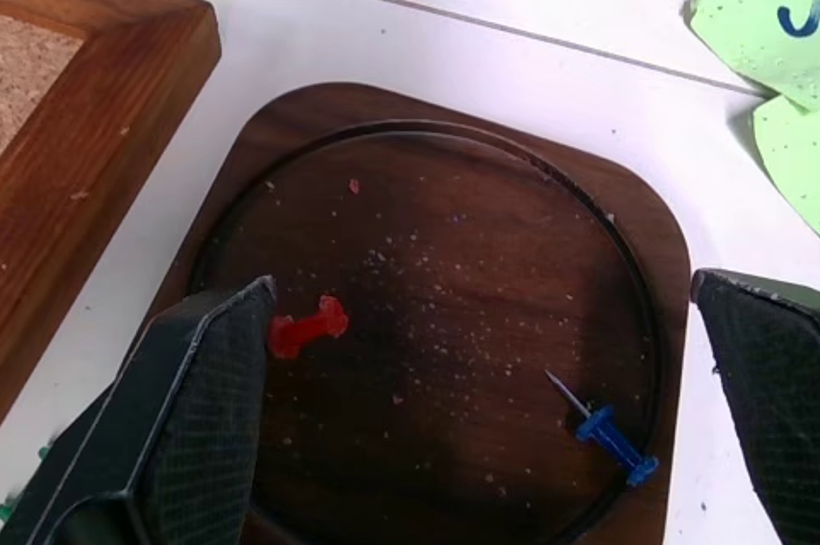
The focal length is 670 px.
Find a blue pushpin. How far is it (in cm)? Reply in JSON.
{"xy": [597, 426], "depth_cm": 11.6}
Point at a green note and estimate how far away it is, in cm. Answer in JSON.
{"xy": [807, 5], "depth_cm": 18.5}
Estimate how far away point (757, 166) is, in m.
0.162
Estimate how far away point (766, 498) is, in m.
0.081
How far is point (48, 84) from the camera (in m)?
0.136
